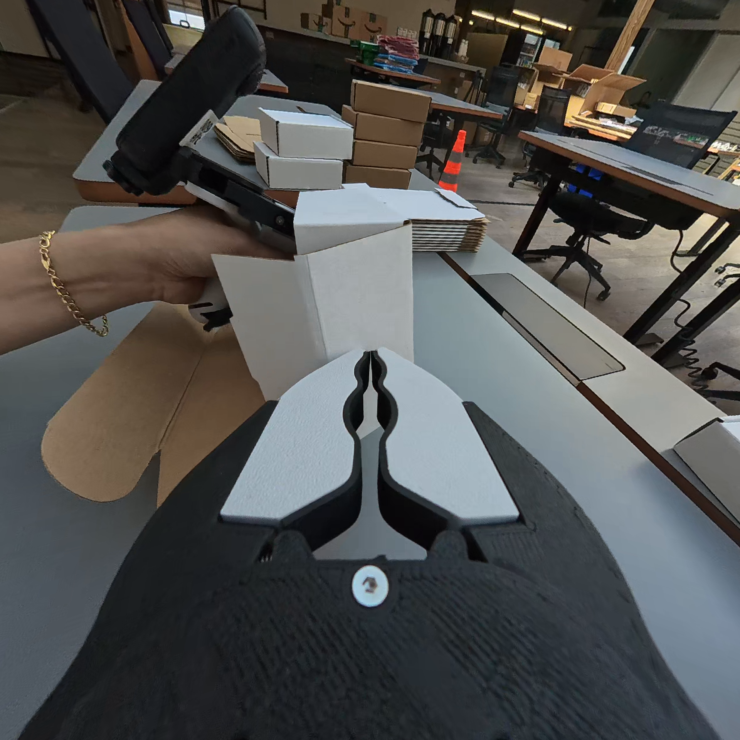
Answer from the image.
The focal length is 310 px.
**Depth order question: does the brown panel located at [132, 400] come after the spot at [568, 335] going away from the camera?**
No.

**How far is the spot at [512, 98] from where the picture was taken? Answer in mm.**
Roughly 4306 mm.

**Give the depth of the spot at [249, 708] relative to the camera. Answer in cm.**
Roughly 3.8 cm.

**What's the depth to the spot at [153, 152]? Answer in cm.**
Roughly 19.7 cm.

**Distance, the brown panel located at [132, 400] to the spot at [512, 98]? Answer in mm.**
Roughly 5987 mm.

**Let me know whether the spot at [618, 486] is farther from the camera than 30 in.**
No.

